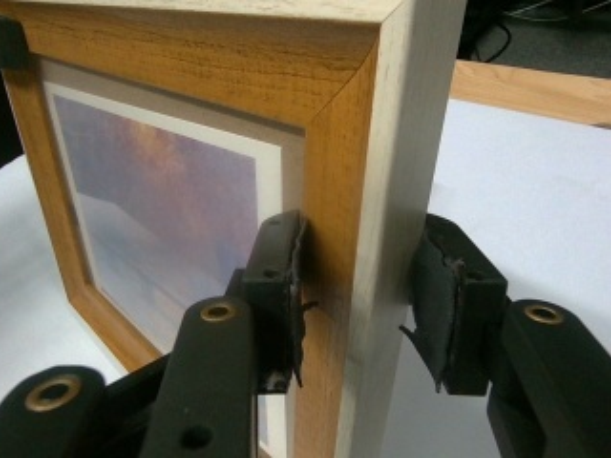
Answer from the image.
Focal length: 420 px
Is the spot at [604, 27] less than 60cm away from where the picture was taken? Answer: No
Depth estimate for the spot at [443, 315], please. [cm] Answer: 7.8cm
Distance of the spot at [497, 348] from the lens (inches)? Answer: 2.8in
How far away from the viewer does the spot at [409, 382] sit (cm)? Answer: 20.7cm
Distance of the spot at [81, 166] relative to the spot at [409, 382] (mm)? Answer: 205mm
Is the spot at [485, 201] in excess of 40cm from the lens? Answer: No
